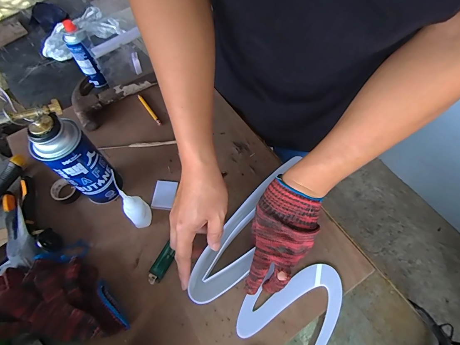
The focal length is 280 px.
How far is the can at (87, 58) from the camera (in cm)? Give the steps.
Edge pixels: (65, 19), (100, 88)
Actual size across the line of sight ≈ 22.3 cm
Apparent size = √((100 - 65)² + (88 - 19)²) = 77 px
Distance from the camera = focal length × actual size / apparent size = 280 × 22.3 / 77 = 81.1 cm
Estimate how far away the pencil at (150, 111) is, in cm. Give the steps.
Edge pixels: (138, 94), (160, 125)
Actual size across the line of sight ≈ 7.9 cm
Apparent size = √((160 - 138)² + (125 - 94)²) = 38 px
Distance from the camera = focal length × actual size / apparent size = 280 × 7.9 / 38 = 58.2 cm
